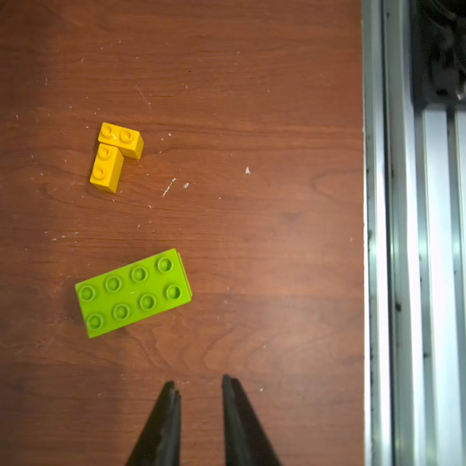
If an object sitting exactly at the photo's centre swapped places with the long lime green brick at (143,288), which way would that object move, right or left? Answer: left
Pushing it toward the image centre, which direction does the long lime green brick at (143,288) go: right or left? Answer: right
